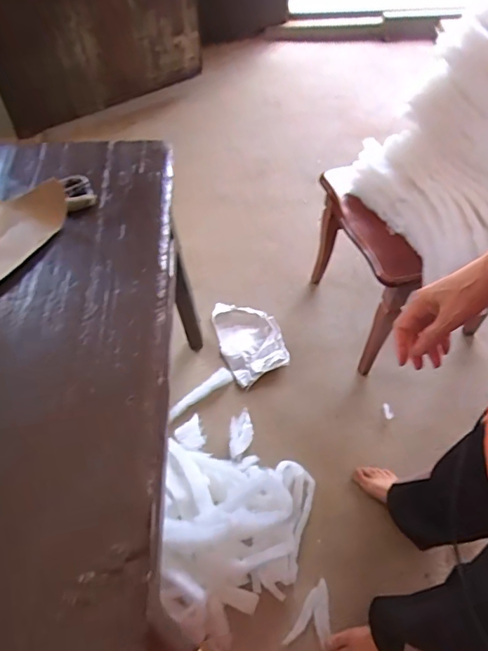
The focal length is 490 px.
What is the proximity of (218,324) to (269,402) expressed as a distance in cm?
29.9

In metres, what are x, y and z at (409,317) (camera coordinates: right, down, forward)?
(0.188, -0.009, 0.553)

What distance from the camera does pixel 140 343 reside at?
69.2 cm

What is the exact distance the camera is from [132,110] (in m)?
1.915

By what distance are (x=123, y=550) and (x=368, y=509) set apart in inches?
32.90

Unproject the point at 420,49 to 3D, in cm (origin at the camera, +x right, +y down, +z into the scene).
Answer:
(84.2, -130.9, 236.0)

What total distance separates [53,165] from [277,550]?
89.3 centimetres

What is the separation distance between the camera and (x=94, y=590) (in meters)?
0.496

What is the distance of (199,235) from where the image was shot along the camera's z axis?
1.886 metres

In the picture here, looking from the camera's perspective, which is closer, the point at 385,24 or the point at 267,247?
the point at 267,247

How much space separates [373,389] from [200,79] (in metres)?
1.266

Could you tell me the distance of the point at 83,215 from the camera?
0.834 m

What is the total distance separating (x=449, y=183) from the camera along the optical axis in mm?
1018

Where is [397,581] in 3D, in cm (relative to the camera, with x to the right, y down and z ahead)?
(34.9, 58.5, 109.0)

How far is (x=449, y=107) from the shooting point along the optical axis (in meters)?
1.022

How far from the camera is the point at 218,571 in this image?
100.5 cm

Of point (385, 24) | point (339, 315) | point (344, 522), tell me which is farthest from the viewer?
point (385, 24)

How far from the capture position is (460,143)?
1000mm

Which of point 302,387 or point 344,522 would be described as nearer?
point 344,522

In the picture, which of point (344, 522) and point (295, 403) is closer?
point (344, 522)

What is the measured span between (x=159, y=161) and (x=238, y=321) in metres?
0.656

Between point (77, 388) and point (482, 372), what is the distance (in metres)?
1.092

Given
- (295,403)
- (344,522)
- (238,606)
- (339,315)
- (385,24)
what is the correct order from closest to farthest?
(238,606), (344,522), (295,403), (339,315), (385,24)
